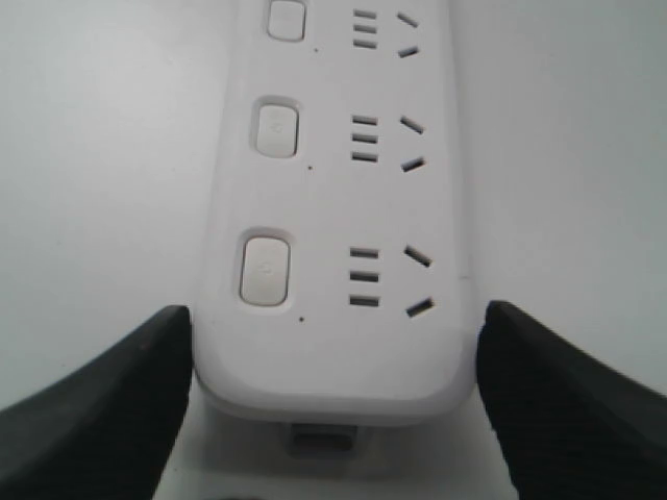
Input: what depth is the power strip at column 344, row 207 at
Answer in a sentence.
Output: In camera coordinates, the power strip at column 344, row 207 has a depth of 12.6 centimeters.
Input: How much distance separates the camera from the switches at column 264, row 268? Answer in a sentence.
Output: The switches at column 264, row 268 appear at a camera distance of 11.7 centimeters.
Input: Compute the depth of the point at column 350, row 101 in camera coordinates. Answer in a sentence.
Output: Along the camera's viewing axis, the point at column 350, row 101 is 14.2 centimeters out.
Input: Distance between the point at column 477, row 245 and the power strip at column 344, row 207 please
Answer in a sentence.
Output: Going straight from the point at column 477, row 245 to the power strip at column 344, row 207 covers 7.1 centimeters.
